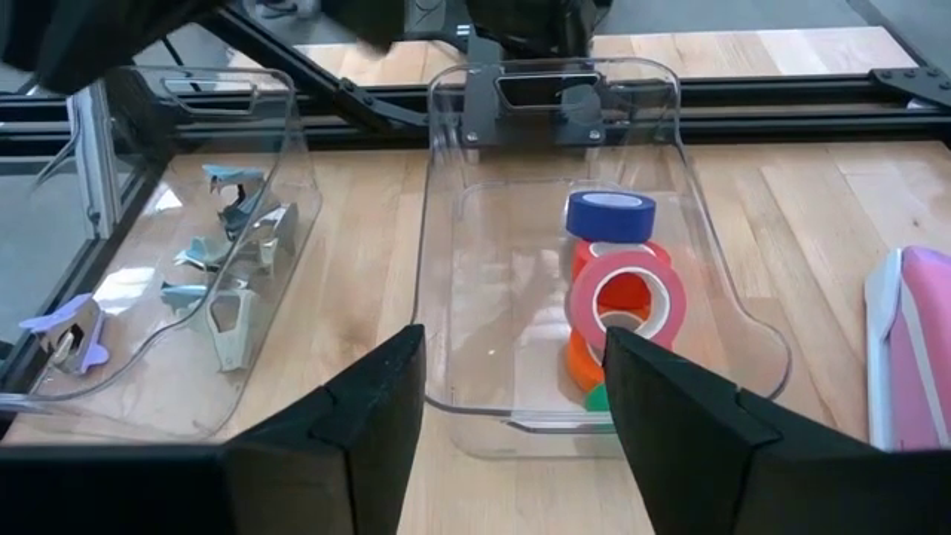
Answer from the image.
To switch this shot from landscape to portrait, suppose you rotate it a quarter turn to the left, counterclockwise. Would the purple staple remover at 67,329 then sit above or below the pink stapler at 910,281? Below
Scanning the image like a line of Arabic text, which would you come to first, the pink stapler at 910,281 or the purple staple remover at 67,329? The pink stapler
